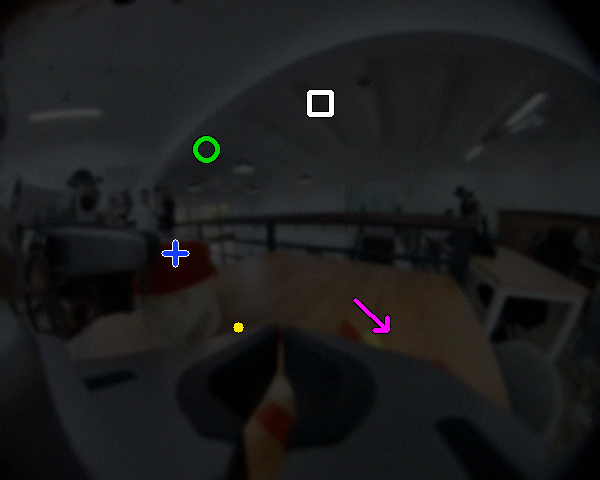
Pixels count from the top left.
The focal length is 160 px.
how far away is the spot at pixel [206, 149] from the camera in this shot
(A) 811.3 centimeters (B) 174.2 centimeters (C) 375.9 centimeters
C
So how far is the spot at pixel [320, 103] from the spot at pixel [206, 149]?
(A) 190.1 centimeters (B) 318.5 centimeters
B
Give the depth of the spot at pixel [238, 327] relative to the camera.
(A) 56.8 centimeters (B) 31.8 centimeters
B
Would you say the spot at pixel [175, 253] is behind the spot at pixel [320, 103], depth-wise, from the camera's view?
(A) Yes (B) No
B
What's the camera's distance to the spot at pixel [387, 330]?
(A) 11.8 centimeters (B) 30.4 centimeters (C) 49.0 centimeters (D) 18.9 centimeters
B
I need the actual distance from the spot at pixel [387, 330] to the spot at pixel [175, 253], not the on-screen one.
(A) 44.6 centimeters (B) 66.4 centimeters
A
